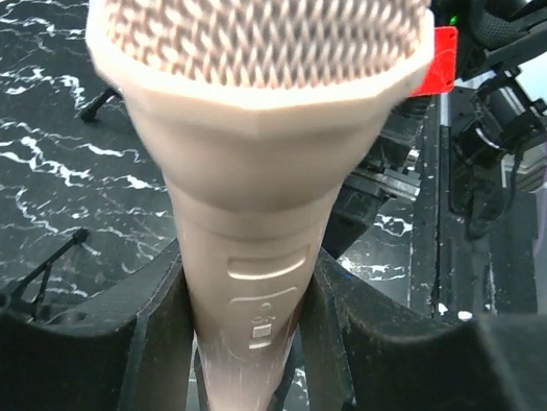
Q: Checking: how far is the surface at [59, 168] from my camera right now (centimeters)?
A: 51.7cm, roughly.
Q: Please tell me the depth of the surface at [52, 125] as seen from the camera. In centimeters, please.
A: Approximately 53.8cm.
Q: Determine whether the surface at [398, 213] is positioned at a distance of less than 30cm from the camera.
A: No.
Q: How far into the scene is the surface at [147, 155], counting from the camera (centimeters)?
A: I'd say 53.4cm.
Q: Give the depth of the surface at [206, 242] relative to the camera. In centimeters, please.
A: About 8.0cm from the camera.
